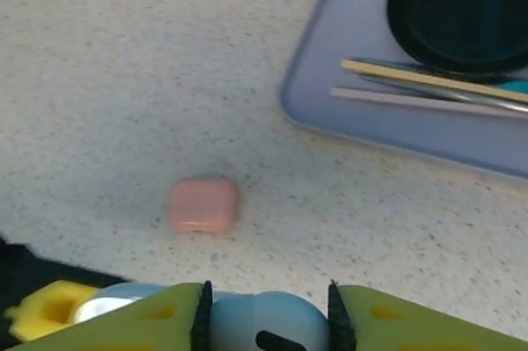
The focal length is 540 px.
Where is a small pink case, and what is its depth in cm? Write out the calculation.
Location: (205, 203)
Endpoints: (168, 205), (239, 205)
Span in pixels = 239 - 168 = 71 px
True span ≈ 5.9 cm
Distance = focal length × true span / span in pixels = 540 × 5.9 / 71 = 44.9 cm
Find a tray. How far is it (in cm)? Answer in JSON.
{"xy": [370, 121], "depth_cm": 44.0}
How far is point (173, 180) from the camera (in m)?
0.471
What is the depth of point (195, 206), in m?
0.430
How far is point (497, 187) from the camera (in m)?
0.390
